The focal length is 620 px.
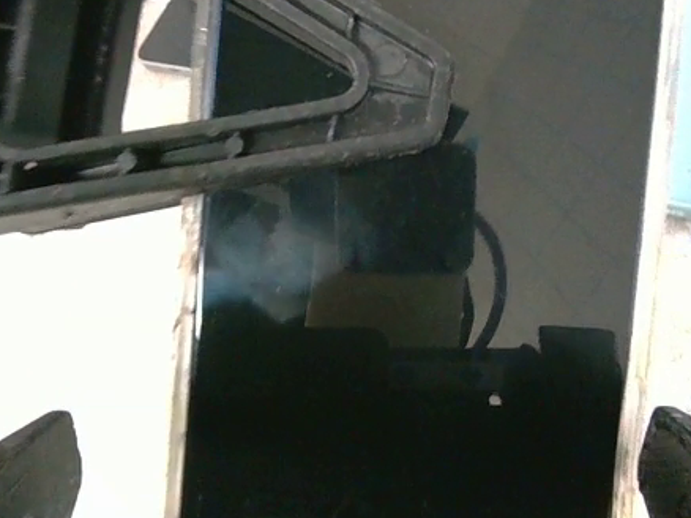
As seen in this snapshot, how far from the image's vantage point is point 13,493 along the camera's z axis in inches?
3.14

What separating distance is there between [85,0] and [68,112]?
0.74 inches

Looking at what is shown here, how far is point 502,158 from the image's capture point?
10.0 centimetres

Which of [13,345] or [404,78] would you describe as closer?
[404,78]

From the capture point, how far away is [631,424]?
3.98 inches

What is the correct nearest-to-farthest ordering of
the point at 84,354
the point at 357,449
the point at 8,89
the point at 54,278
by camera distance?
the point at 8,89 → the point at 357,449 → the point at 84,354 → the point at 54,278

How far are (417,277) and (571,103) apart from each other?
3.8cm

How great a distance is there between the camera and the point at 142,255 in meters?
0.318

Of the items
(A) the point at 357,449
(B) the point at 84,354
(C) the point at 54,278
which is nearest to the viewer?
(A) the point at 357,449

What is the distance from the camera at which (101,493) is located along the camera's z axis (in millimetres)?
271

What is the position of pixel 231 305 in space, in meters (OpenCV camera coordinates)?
(-0.019, 0.008, 0.104)

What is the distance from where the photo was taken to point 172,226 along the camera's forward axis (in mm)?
318

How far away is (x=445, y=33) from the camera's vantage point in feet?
0.325

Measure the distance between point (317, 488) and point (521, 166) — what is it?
0.063 meters

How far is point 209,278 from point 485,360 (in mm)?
47

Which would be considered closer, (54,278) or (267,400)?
(267,400)

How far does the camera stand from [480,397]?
4.04 inches

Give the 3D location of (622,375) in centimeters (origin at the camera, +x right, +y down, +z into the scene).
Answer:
(4.5, 1.9, 10.1)

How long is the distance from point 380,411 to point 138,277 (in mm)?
237

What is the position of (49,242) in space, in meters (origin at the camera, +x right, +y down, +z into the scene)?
(-0.165, -0.009, 0.344)

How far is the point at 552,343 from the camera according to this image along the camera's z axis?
0.332 feet
